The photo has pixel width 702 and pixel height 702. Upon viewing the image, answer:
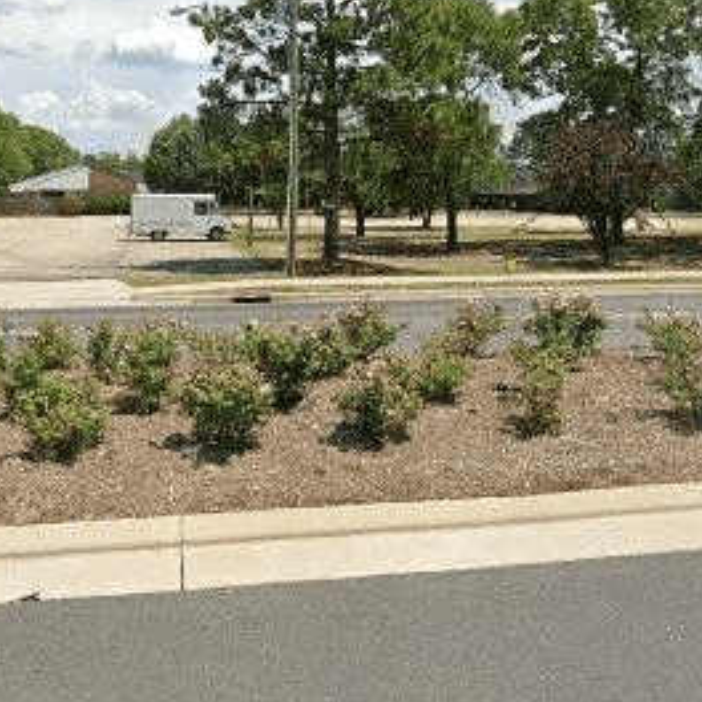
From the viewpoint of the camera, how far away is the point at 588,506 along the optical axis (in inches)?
246

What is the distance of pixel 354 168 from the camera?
27096 mm

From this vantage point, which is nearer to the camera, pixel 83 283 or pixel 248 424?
pixel 248 424

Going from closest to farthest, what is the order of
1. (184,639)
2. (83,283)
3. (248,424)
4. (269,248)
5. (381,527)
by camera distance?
(184,639)
(381,527)
(248,424)
(83,283)
(269,248)

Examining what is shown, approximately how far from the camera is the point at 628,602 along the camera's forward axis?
4.93 m

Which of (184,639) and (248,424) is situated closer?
(184,639)

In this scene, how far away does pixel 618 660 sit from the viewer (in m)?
4.34

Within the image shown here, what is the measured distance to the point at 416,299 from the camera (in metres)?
19.6

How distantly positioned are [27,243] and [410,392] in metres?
37.2

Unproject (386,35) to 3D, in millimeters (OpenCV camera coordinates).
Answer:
(1027, -9348, 24482)

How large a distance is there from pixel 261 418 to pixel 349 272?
19.4 meters

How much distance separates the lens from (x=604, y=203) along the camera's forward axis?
27.7m

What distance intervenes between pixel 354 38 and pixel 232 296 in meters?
9.50

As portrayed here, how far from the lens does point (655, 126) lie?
106ft

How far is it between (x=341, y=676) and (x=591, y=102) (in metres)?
31.3

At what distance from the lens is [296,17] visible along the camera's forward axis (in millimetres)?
22735

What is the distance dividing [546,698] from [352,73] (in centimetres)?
2326

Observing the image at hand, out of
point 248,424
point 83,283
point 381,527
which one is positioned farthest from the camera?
point 83,283

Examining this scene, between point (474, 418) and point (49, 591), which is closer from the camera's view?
point (49, 591)

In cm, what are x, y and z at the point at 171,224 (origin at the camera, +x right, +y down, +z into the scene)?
(-960, -691, 4496)

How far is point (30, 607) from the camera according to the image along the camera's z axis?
15.3ft

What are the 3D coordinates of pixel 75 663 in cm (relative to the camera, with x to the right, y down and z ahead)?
(-126, 136, 415)

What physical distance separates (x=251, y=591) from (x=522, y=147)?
3827 centimetres
